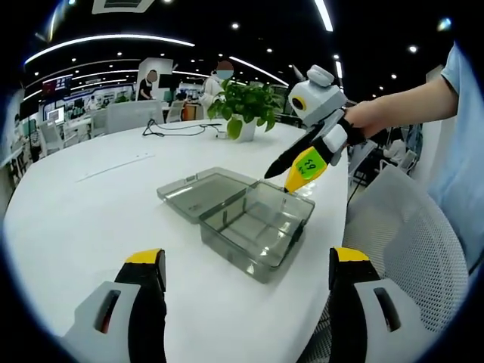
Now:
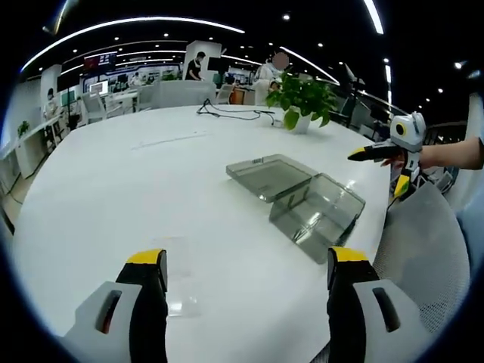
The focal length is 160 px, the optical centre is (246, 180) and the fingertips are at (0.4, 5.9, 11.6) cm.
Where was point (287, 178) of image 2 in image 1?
[223, 192]
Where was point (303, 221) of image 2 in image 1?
[245, 236]
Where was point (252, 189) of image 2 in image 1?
[179, 211]
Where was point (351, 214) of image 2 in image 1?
[298, 219]
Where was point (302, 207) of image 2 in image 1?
[243, 221]
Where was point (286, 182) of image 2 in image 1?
[220, 197]
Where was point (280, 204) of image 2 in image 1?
[208, 224]
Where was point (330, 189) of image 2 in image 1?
[272, 196]
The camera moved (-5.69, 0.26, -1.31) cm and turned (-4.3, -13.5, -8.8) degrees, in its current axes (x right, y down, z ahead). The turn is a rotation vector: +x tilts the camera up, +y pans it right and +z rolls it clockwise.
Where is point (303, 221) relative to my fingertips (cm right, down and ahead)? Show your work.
Same point in image 1: (245, 236)
Lens distortion: too large to triangulate
Depth ≈ 24.7 cm
Right of the camera ≈ 9.5 cm
Down from the camera ≈ 6.7 cm
From the fingertips = (right, down, depth) - fingertips = (9.5, 6.7, 24.7) - (0.4, 5.9, 11.6) = (9.1, 0.8, 13.1) cm
Between the fingers? no
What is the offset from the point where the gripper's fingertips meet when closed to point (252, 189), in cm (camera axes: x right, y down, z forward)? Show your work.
Same point in image 1: (179, 211)
Lens distortion: too large to triangulate
Depth ≈ 25.3 cm
Right of the camera = (x - centre x) · depth / focal length = (252 - 246) · 25.3 / 160 = 0.9 cm
Down from the camera = (y - centre y) · depth / focal length = (189 - 180) · 25.3 / 160 = 1.4 cm
From the fingertips = (right, down, depth) - fingertips = (0.9, 1.4, 25.3) - (0.4, 5.9, 11.6) = (0.5, -4.5, 13.7) cm
Between the fingers? no
